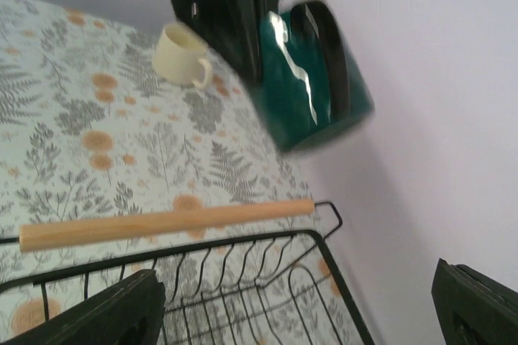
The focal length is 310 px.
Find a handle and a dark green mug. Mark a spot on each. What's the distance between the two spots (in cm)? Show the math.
Handle: at (50, 235), depth ≈ 19.9 cm
Dark green mug: at (311, 96), depth ≈ 18.7 cm
Offset across the image ≈ 19.0 cm
Depth offset = 19.9 − 18.7 = 1.2 cm
Total distance = √(offset across the image² + depth offset²) = √(19.0² + 1.2²) = 19.0 cm
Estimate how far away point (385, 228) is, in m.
0.50
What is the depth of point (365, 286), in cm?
53.1
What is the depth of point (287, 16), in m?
0.19
